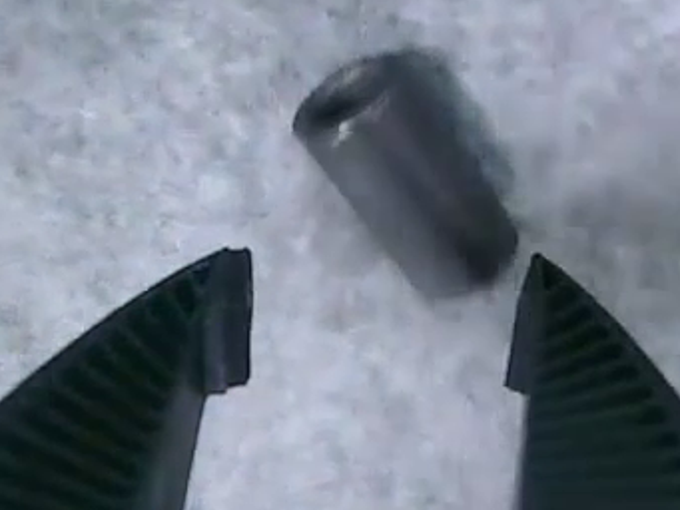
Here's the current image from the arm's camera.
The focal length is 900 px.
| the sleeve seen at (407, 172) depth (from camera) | 0.121 m |
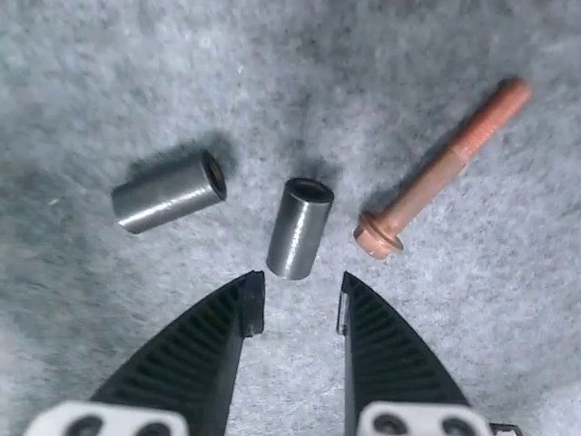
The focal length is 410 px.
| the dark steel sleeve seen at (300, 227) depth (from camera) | 0.141 m |
